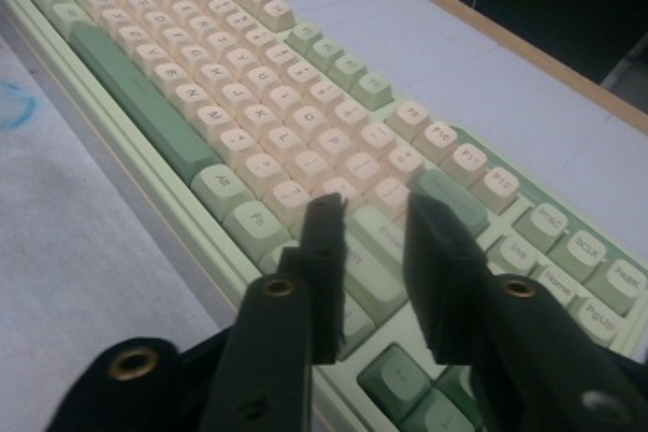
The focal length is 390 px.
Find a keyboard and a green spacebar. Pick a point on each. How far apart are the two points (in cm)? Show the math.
Keyboard: pixel (249, 121), depth ≈ 18.2 cm
Green spacebar: pixel (188, 155), depth ≈ 16.1 cm
Difference in the image plane ≈ 2.8 cm
Depth difference = 18.2 - 16.1 = 2.1 cm
Total distance = √(difference in the image plane² + depth difference²) = √(2.8² + 2.1²) = 3.5 cm
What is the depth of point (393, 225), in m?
0.16
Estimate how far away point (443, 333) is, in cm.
7.8
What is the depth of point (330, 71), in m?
0.22
